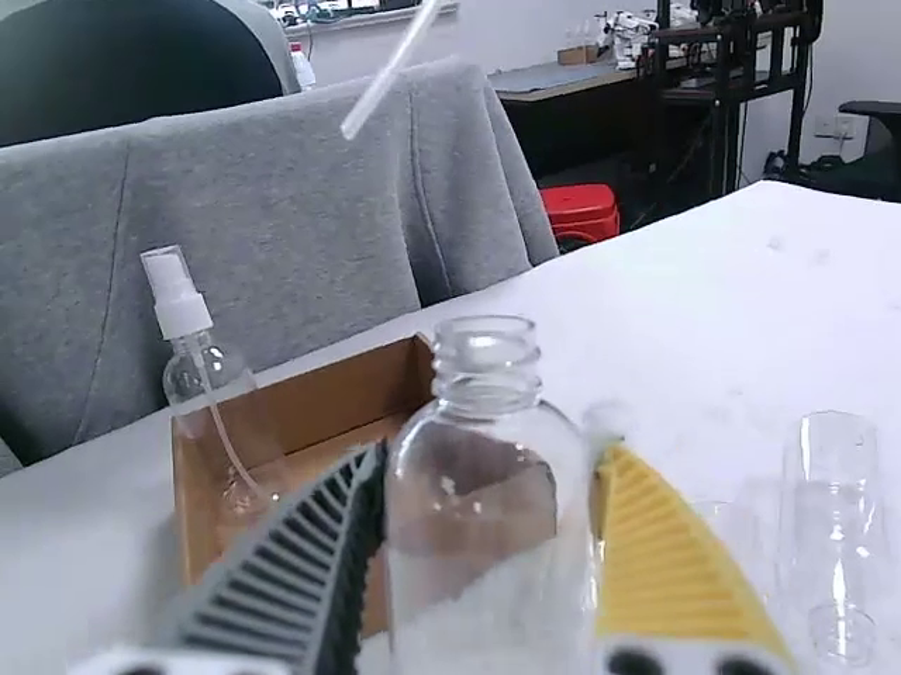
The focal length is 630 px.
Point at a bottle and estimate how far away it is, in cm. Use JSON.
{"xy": [489, 542], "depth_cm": 11.6}
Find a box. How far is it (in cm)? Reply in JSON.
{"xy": [339, 407], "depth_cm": 44.0}
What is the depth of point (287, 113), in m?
0.506
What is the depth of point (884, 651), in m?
0.251
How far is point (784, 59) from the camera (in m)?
1.961
